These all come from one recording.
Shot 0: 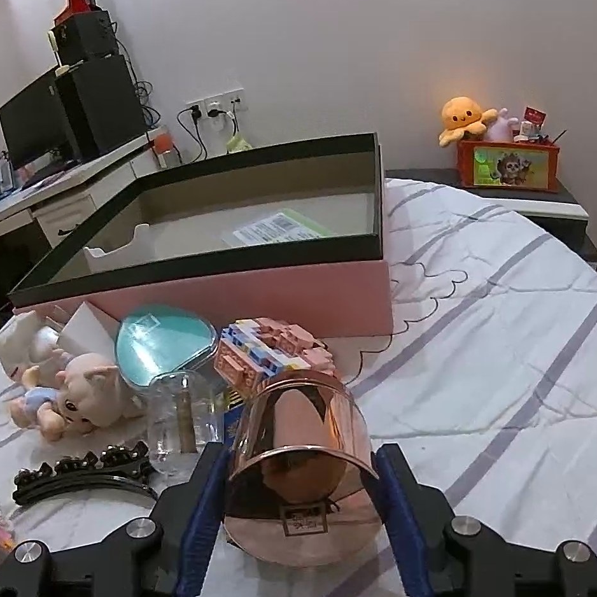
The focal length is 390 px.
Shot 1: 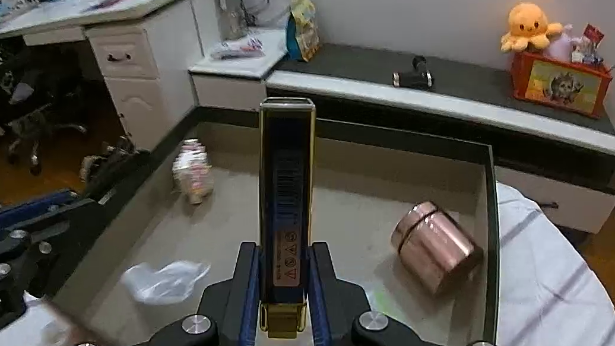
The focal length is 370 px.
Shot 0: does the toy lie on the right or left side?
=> right
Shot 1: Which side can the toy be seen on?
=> left
